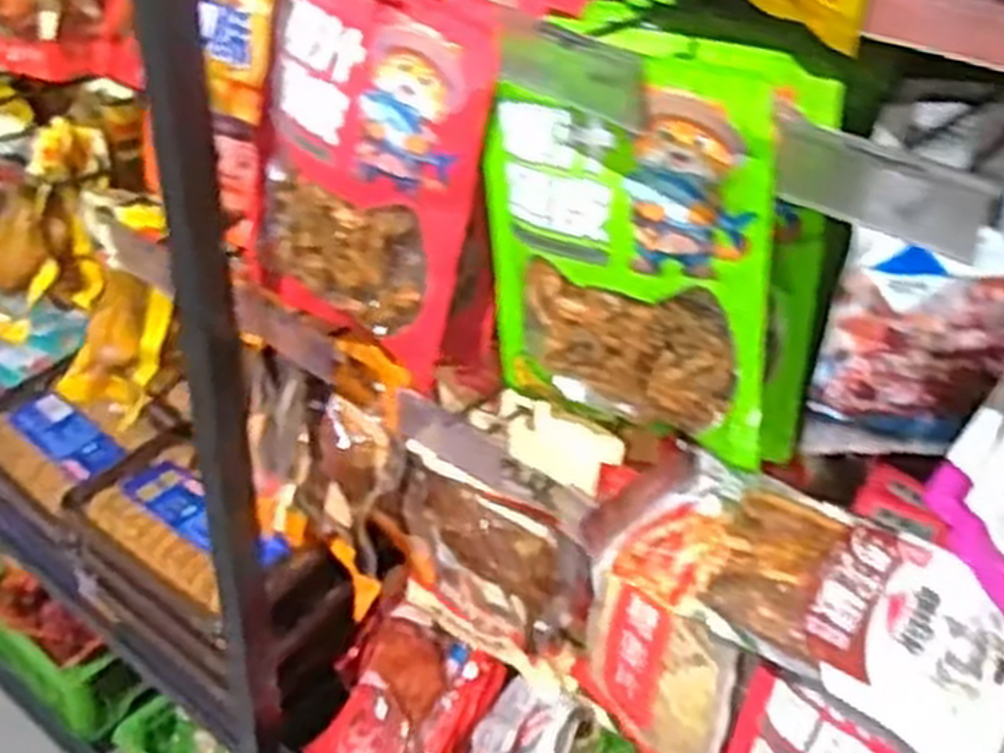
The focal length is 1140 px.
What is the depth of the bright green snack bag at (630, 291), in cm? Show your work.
Opposite edges: (645, 62), (645, 427)
True size ≈ 22.1 cm
Apparent size = 427 - 62 = 365 px
Depth = focal length · true size / apparent size = 1140 · 22.1 / 365 = 69.0 cm
